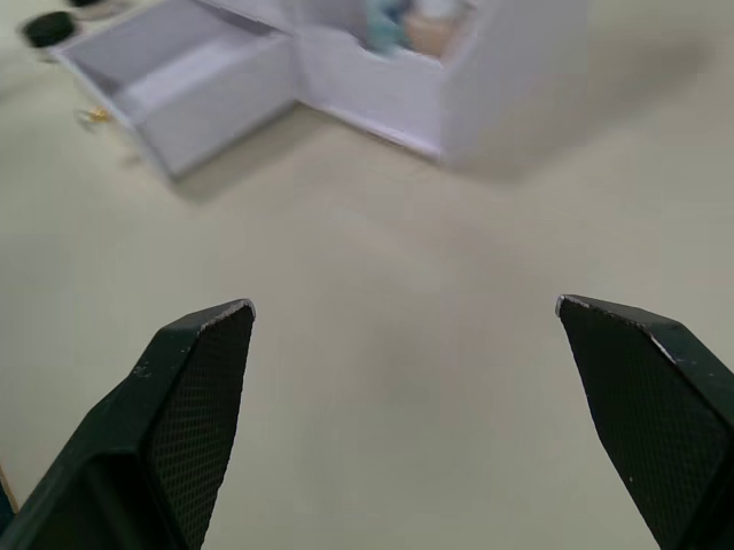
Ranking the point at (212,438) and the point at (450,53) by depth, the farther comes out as the point at (450,53).
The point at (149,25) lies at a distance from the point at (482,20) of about 28.3 cm.
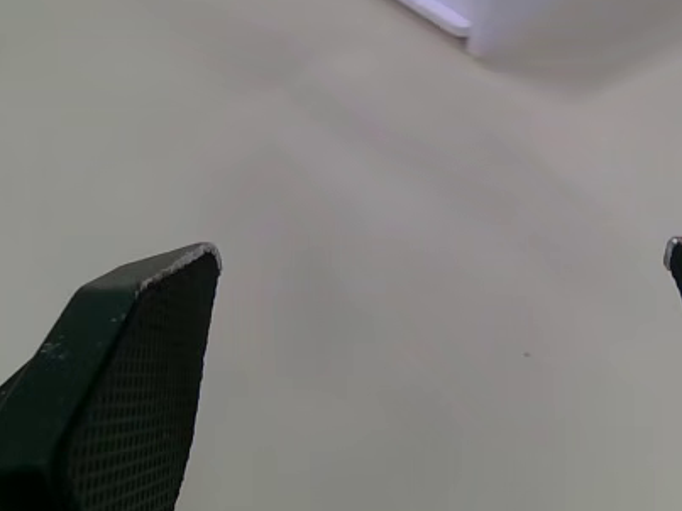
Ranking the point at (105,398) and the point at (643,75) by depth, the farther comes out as the point at (643,75).
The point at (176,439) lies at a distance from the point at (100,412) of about 2.2 cm.
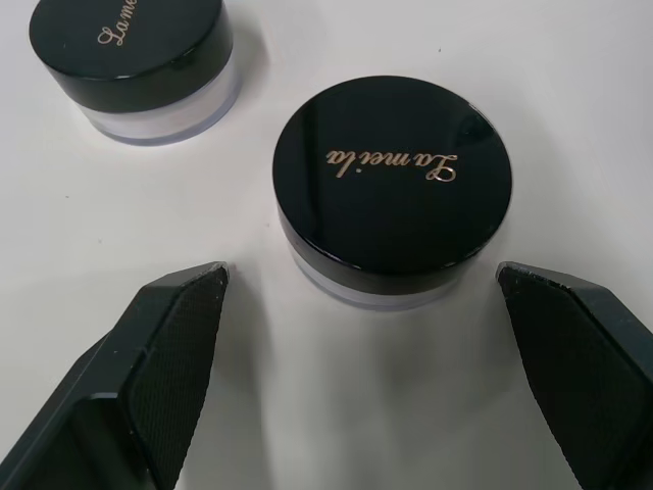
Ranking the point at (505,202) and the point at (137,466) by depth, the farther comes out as the point at (505,202).
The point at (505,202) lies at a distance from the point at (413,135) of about 2.4 cm.
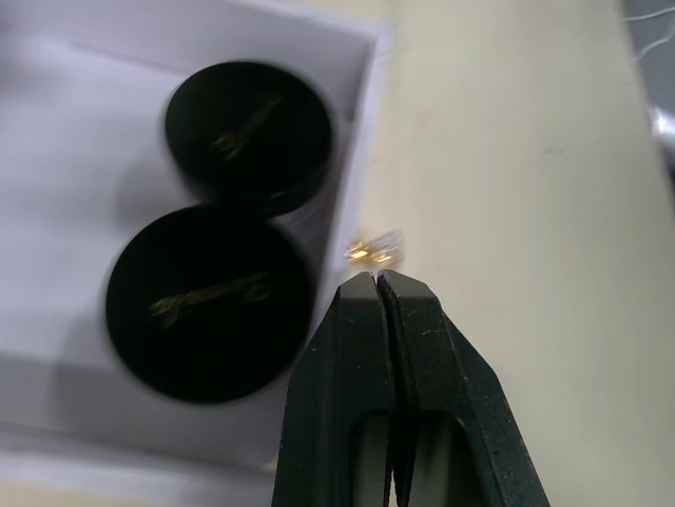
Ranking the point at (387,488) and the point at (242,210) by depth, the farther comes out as the point at (242,210).
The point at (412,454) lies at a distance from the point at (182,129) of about 9.8 cm.
